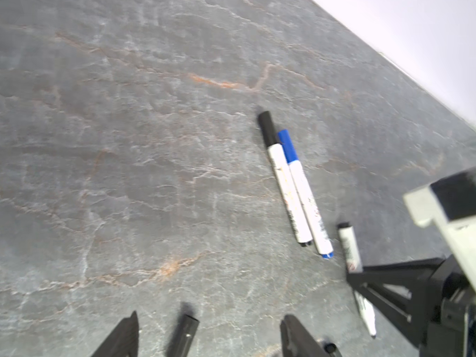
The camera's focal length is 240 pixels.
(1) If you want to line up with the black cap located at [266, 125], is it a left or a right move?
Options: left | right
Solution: right
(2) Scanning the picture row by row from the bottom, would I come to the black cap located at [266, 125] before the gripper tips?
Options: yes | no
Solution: no
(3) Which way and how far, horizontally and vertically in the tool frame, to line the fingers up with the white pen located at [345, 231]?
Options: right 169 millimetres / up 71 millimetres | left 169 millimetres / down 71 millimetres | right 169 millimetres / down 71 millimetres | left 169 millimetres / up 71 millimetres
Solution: right 169 millimetres / down 71 millimetres
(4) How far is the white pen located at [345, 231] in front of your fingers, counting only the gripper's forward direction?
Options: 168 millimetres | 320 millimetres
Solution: 168 millimetres
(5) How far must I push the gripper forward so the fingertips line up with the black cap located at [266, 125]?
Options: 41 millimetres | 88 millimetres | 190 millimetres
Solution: 190 millimetres
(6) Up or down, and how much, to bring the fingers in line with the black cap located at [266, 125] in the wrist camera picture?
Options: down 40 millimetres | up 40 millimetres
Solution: up 40 millimetres
